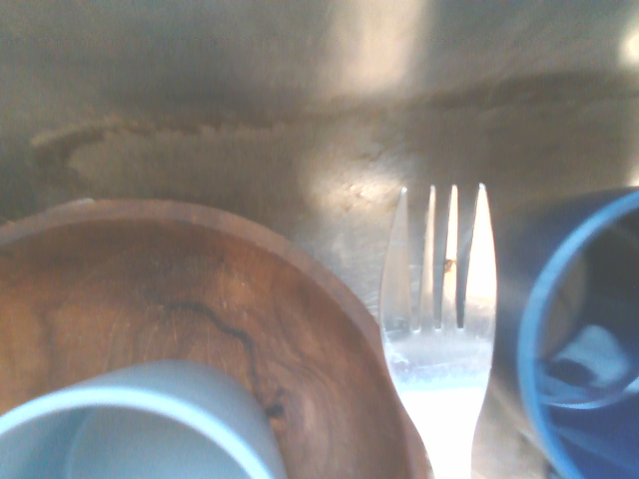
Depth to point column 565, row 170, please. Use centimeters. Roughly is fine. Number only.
22

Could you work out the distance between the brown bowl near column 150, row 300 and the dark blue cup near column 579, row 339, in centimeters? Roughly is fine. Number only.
16

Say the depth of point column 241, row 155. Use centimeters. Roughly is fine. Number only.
22

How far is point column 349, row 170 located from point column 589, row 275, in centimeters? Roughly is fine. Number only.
10

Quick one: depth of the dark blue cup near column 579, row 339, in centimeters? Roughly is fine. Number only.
23

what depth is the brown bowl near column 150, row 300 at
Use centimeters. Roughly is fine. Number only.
23

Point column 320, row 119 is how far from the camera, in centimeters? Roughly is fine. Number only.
22

